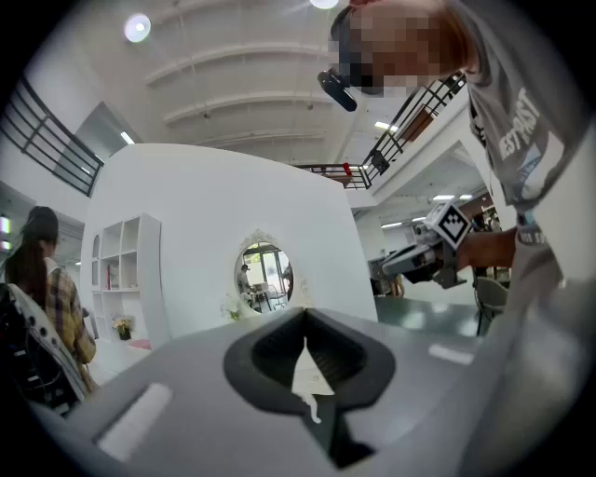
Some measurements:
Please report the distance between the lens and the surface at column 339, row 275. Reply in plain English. Around 3.8ft.
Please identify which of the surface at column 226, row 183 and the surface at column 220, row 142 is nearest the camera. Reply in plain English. The surface at column 226, row 183 is the nearer one.
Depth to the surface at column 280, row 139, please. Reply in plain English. Its depth is about 13.4ft.
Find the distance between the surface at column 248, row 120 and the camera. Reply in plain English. Roughly 10.7ft.
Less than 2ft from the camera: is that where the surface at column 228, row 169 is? no
